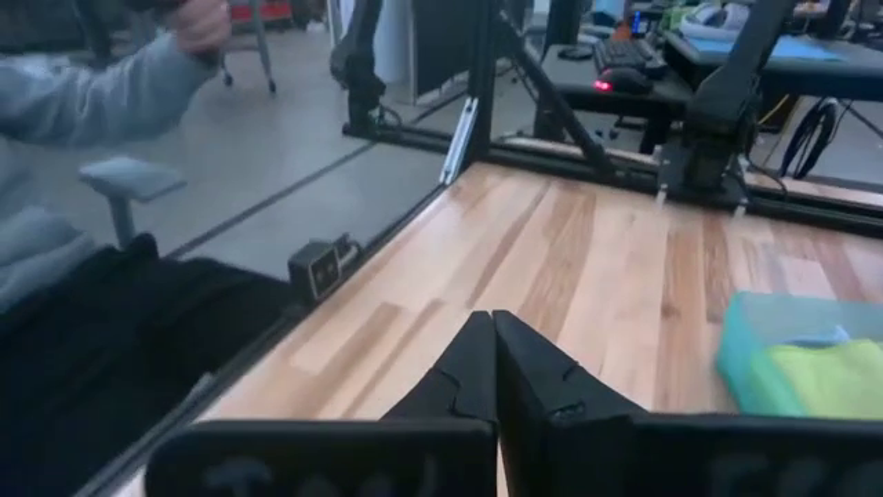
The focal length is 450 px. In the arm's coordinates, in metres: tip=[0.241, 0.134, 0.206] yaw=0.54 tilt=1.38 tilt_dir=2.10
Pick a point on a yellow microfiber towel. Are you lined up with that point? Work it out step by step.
Yellow microfiber towel: at (832, 373)
Going straight down, the gripper lands: below the picture
Offset right in the picture ≈ 0.276 m
Offset up in the picture ≈ 0.143 m
Picture right, in the arm's axes = (cos(yaw), sin(yaw)) = (cos(0.54), sin(0.54)) = (0.858, 0.514)
Picture up, in the arm's axes = (-sin(yaw), cos(yaw)) = (-0.514, 0.858)
Move = offset right · picture right + offset up · picture up = 0.276 · (0.858, 0.514) + 0.143 · (-0.514, 0.858) = (0.163, 0.265) m
Goal = tip + move = (0.241, 0.134) + (0.163, 0.265) = (0.404, 0.399) m
Distance to move = √(0.163² + 0.265²) = 0.311 m
Lined up (within 0.02 m)? 0.311 ≥ 0.02, so no
